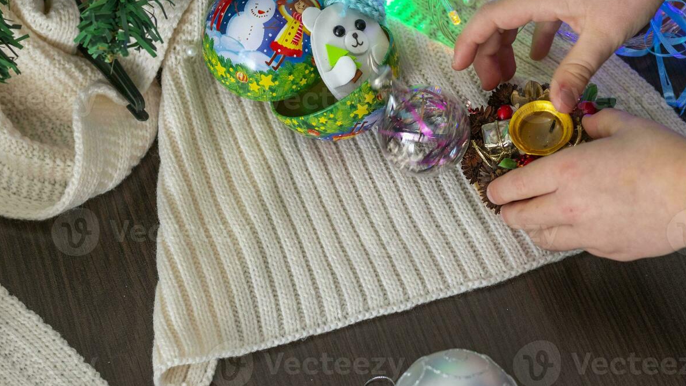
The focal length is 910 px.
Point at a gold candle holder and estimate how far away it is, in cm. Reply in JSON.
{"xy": [540, 128], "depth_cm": 51.1}
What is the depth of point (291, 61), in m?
0.540
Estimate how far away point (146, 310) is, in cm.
57.1
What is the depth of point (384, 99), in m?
0.551
